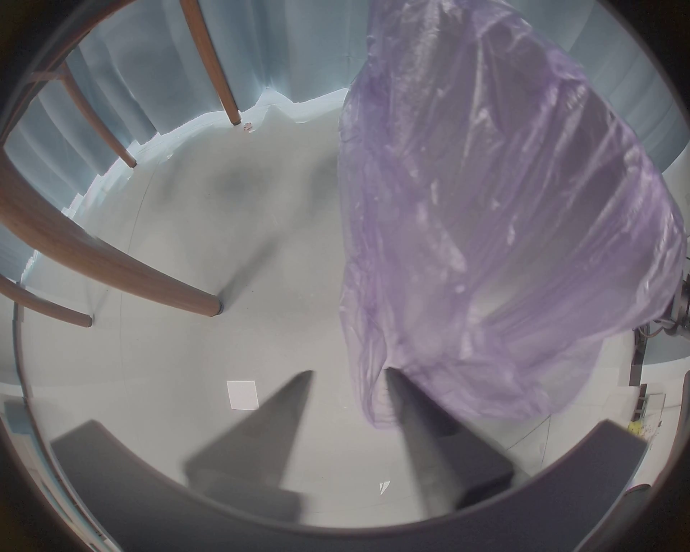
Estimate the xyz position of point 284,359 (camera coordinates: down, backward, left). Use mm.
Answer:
(106, -219, 77)

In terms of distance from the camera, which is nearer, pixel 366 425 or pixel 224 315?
pixel 366 425

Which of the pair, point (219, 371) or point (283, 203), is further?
point (283, 203)

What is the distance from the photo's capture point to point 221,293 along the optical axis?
0.770 ft

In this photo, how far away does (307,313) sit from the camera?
23.7 cm

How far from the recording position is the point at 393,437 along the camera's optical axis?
0.194 meters

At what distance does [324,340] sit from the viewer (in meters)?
0.229

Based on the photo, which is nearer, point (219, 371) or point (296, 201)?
point (219, 371)

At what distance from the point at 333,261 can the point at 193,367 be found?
25.9cm

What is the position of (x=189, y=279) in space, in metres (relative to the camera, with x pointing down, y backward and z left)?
(0.005, -0.236, 0.241)

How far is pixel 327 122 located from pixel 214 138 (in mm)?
266

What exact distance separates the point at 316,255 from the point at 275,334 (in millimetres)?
121

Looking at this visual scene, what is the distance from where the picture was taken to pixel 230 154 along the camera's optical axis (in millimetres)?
300

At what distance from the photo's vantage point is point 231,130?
31.9 centimetres

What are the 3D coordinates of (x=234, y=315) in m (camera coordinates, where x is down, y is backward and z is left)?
(0.053, -0.229, 0.151)

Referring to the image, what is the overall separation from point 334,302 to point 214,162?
370 millimetres

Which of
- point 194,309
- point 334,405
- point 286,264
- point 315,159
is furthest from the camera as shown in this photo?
point 315,159

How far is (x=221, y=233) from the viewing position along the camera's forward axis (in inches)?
10.16

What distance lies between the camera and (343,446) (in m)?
0.189

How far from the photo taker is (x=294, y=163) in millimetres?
299

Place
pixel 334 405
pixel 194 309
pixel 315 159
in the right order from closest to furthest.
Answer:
pixel 194 309 → pixel 334 405 → pixel 315 159

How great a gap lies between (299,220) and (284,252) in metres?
0.056

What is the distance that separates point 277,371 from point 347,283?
0.147 m
